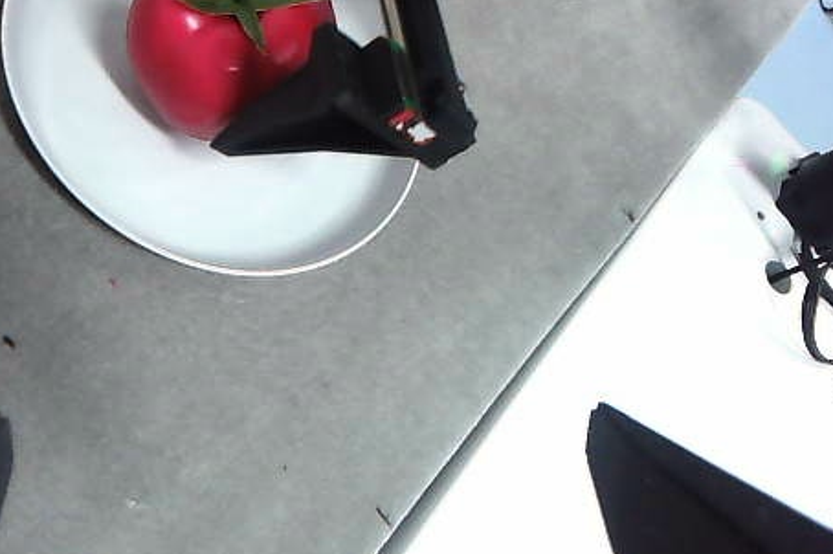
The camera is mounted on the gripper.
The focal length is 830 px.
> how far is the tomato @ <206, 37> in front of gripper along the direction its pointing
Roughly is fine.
Around 20 cm.
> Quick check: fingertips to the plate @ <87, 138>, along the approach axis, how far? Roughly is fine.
Around 21 cm.
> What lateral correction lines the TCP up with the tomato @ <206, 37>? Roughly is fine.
Left: 4 cm.
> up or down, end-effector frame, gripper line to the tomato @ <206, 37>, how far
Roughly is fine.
Up: 3 cm.
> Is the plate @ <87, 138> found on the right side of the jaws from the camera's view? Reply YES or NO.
NO.
